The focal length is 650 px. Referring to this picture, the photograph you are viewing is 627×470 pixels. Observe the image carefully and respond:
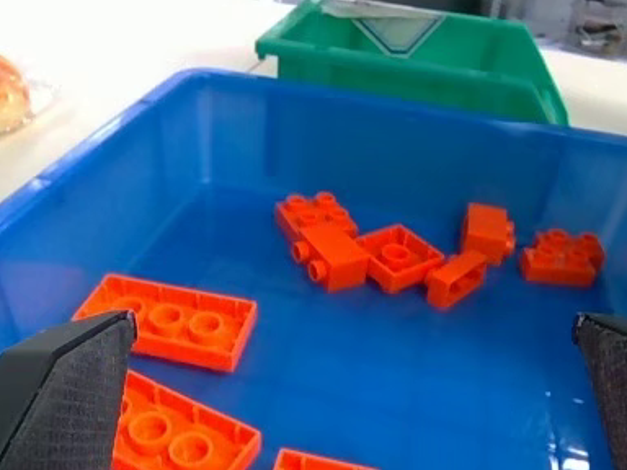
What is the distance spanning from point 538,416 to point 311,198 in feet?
0.536

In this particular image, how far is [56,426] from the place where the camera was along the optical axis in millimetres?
70

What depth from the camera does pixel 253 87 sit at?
325 mm

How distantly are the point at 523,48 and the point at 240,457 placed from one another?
330 mm

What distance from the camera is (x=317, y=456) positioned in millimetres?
203

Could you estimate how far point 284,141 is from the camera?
13.06 inches

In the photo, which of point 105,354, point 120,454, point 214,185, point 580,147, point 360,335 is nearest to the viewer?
point 105,354

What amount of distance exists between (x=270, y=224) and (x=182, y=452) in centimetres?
14.7

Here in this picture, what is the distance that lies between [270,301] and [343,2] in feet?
0.783

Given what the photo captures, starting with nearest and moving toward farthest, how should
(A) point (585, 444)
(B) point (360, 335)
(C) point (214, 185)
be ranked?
(A) point (585, 444), (B) point (360, 335), (C) point (214, 185)

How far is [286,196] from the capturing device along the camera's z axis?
33.8 centimetres

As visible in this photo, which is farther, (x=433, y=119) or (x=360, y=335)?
(x=433, y=119)

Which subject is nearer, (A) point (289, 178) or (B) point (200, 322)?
(B) point (200, 322)

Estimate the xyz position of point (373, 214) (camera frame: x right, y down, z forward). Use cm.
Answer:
(3.0, -1.0, 33.2)

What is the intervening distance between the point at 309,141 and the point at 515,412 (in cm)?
16.8

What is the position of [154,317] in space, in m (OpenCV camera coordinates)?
(-0.058, 0.030, 0.231)

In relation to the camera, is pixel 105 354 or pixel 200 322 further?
pixel 200 322

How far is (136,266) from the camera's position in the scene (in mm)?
276

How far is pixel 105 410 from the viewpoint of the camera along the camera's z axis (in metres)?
0.085

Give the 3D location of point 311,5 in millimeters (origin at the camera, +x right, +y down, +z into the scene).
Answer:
(-2, -144, 414)

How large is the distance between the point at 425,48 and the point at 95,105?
8.90 inches

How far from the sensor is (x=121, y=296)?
9.61 inches

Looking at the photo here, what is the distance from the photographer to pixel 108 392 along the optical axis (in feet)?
0.286
